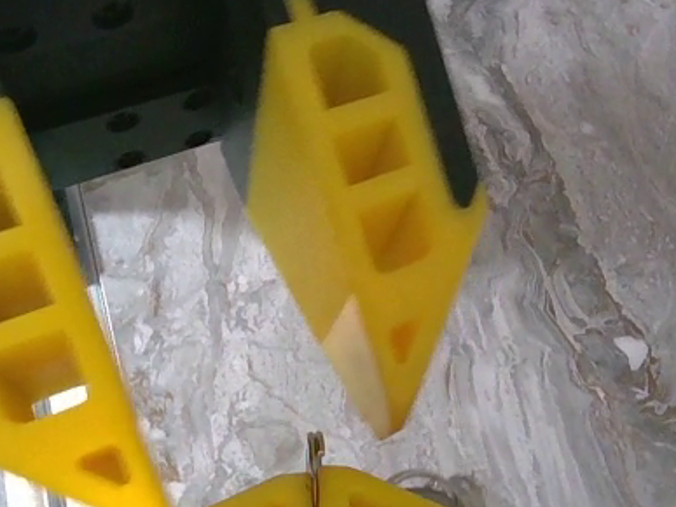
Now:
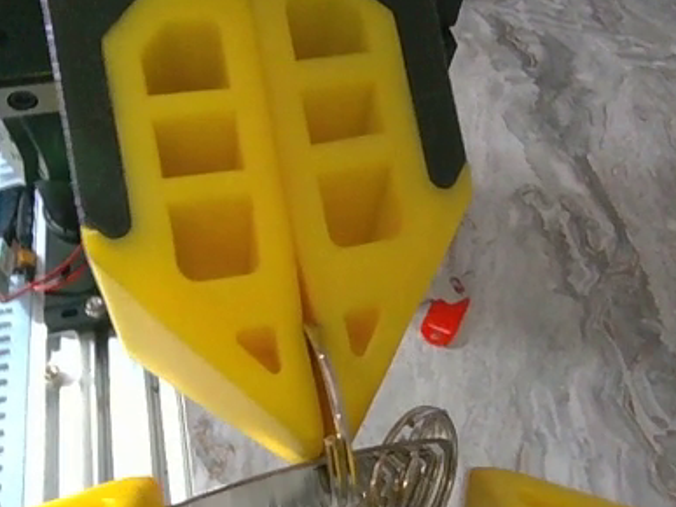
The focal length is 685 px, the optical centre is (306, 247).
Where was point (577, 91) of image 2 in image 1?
[489, 0]
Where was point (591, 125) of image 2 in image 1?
[503, 33]
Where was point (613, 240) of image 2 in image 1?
[530, 149]
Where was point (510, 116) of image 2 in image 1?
hidden
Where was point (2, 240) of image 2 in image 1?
out of view
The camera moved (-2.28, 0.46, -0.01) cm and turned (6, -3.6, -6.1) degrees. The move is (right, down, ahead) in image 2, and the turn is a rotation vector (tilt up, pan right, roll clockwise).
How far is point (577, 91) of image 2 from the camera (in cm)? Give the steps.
Match in image 1: (489, 0)
Lens distortion: small
Corrected for the turn = (489, 0) rotated by (-6, 3.6, 6.1) degrees = (551, 97)
Parallax in x = 551 - 577 = -26 px
Pixels from centre = 551 - 306 = 245 px
Depth = (focal length * move right - pixels from centre * move ahead) / parallax = (685 * (-2.28) - 245 * (-0.01)) / (-26) = (-1561.8 - (-2.45)) / (-26) = -1559.35 / (-26) = 60.0 cm
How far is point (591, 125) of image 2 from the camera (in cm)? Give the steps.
Match in image 1: (503, 33)
Lens distortion: small
Corrected for the turn = (503, 33) rotated by (-6, 3.6, 6.1) degrees = (563, 130)
Parallax in x = 563 - 591 = -28 px
Pixels from centre = 563 - 306 = 257 px
Depth = (focal length * move right - pixels from centre * move ahead) / parallax = (685 * (-2.28) - 257 * (-0.01)) / (-28) = (-1561.8 - (-2.57)) / (-28) = -1559.23 / (-28) = 55.7 cm
